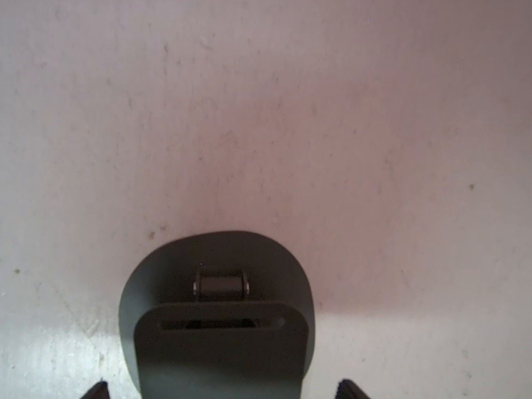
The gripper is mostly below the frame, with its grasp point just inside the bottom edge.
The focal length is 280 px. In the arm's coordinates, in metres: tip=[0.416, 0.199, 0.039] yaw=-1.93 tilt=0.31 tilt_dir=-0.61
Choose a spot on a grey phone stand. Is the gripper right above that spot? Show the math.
Grey phone stand: pixel (220, 355)
Spot straight below the gripper: (227, 395)
Error right in the picture ~ -0.002 m
Error up in the picture ~ 0.015 m
Picture right, in the arm's axes = (cos(yaw), sin(yaw)) = (cos(-1.93), sin(-1.93)) = (-0.352, -0.936)
Picture up, in the arm's axes = (-sin(yaw), cos(yaw)) = (0.936, -0.352)
Move = error right * picture right + error up * picture up = -0.002 * (-0.352, -0.936) + 0.015 * (0.936, -0.352) = (0.015, -0.003) m
New position = tip + move = (0.416, 0.199) + (0.015, -0.003) = (0.431, 0.196) m
Length of the move = sqrt(0.015**2 + (-0.003)**2) = 0.015 m
Lined up (within 0.02 m)? 0.015 < 0.02, so yes
